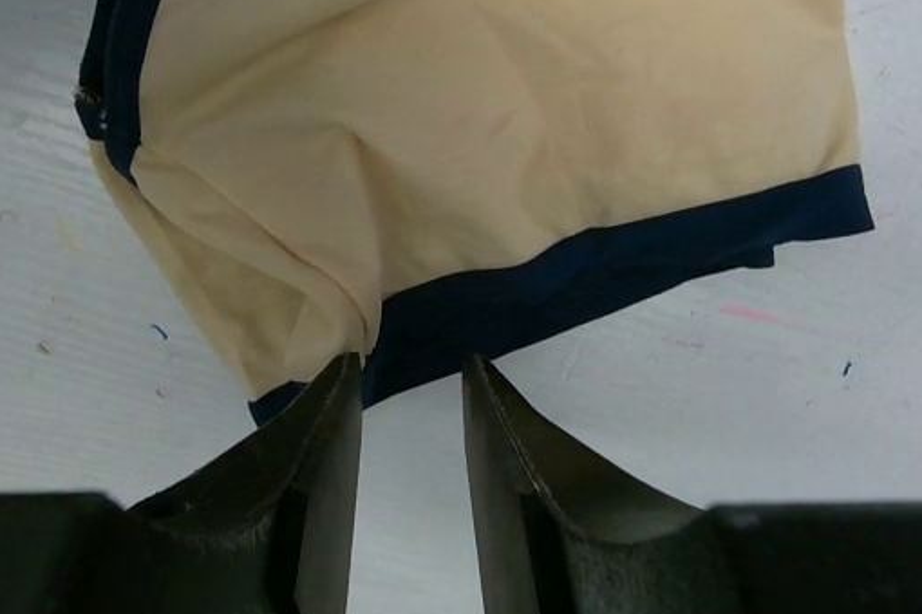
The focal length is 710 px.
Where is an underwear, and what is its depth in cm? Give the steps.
Location: (510, 24)
Edges: (82, 121), (844, 39)
Span in the image = √((844 − 82)² + (121 − 39)²) = 766 px
Physical span ≈ 17.1 cm
Distance from the camera = focal length × physical span ÷ span in the image = 710 × 17.1 ÷ 766 = 15.8 cm
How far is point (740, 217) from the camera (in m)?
0.166
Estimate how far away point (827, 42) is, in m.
0.158
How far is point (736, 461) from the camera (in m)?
0.200
